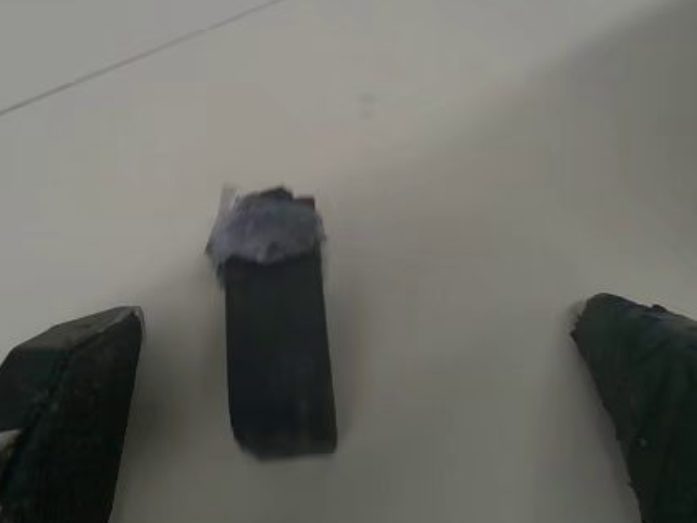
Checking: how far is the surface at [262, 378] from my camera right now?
~3.5 in
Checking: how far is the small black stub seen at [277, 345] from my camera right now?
~3.6 in
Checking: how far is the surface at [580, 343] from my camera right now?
~4.1 in
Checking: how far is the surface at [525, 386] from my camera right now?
~4.0 in
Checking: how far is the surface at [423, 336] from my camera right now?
~4.2 in
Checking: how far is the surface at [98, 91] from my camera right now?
~5.4 in
